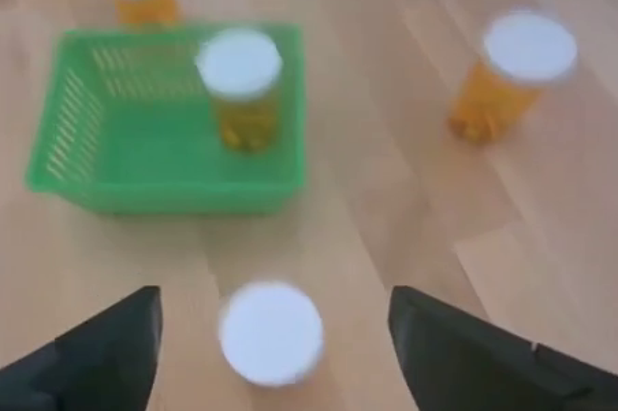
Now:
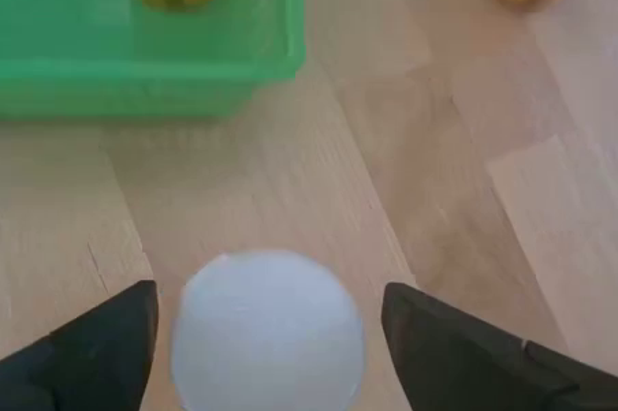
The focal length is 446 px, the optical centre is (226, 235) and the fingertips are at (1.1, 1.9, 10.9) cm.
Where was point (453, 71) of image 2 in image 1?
[429, 183]
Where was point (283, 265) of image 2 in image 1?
[280, 296]
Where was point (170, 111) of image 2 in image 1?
[238, 209]
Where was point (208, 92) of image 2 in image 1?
[255, 198]
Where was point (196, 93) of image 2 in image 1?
[249, 199]
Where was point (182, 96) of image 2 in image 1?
[242, 201]
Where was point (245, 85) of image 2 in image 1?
[279, 194]
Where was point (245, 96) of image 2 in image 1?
[281, 200]
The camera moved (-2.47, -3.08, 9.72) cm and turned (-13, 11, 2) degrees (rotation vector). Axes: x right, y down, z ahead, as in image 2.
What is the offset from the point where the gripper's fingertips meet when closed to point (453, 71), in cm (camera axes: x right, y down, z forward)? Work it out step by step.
Match in image 1: (429, 183)
Lens distortion: small
With the camera's turn undone = (429, 183) rotated by (13, -11, -2) degrees = (337, 77)
Shift in x = 337 - 453 = -116 px
Pixels from centre = 337 - 226 = 111 px
Depth = (focal length * move right - pixels from centre * move ahead) / shift = (446 * (-2.47) - 111 * 9.72) / (-116) = (-1101.62 - 1078.92) / (-116) = -2180.54 / (-116) = 18.8 cm
Right of the camera ~ 9.7 cm
Down from the camera ~ -7.0 cm
Offset = (right, down, depth) - fingertips = (9.7, -7.0, 18.8) - (1.1, 1.9, 10.9) = (8.6, -8.9, 7.9) cm
Would the fingertips close on that exact spot? no
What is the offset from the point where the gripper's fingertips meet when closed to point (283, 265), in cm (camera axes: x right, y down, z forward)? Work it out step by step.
Match in image 1: (280, 296)
Lens distortion: small
With the camera's turn undone = (280, 296) rotated by (13, -11, -2) degrees = (194, 194)
Shift in x = 194 - 283 = -89 px
Pixels from centre = 194 - 226 = -32 px
Depth = (focal length * move right - pixels from centre * move ahead) / shift = (446 * (-2.47) - (-32) * 9.72) / (-89) = (-1101.62 - (-311.04)) / (-89) = -790.58 / (-89) = 8.9 cm
Right of the camera = (x - centre x) * depth / focal length = (283 - 226) * 8.9 / 446 = 1.1 cm
Down from the camera = (y - centre y) * depth / focal length = (265 - 235) * 8.9 / 446 = 0.6 cm
Offset = (right, down, depth) - fingertips = (1.1, 0.6, 8.9) - (1.1, 1.9, 10.9) = (0.0, -1.3, -2.0) cm
Would the fingertips close on that exact spot? no
